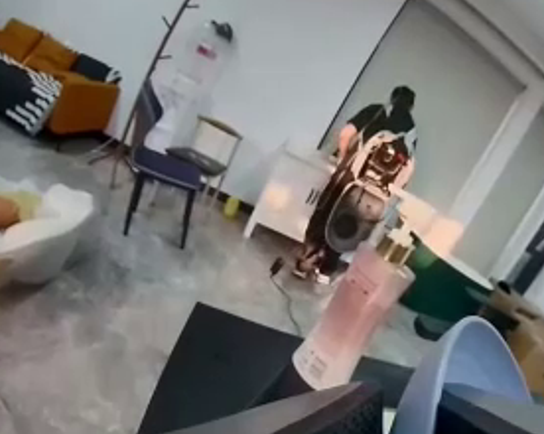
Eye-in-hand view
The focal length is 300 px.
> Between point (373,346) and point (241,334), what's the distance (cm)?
164 centimeters
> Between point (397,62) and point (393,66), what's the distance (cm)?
5 centimeters
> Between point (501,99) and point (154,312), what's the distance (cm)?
345 centimeters
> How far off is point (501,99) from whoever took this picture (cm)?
239 centimeters
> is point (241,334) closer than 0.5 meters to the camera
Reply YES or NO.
YES
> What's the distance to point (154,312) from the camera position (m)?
1.38 meters
